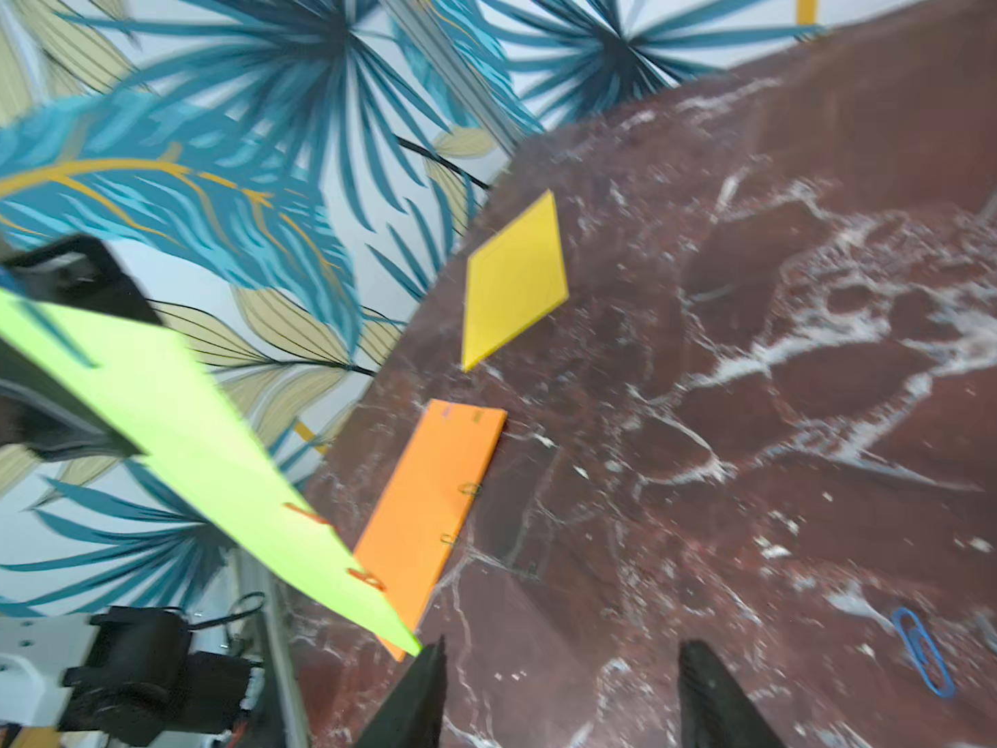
For someone standing across from the camera and looking straight back at it, is the blue paperclip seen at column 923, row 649 to the right or left of the orange document? -> left
Which way, left or right in the camera view, would the orange document need to slide to close the horizontal gap with the blue paperclip? -> right
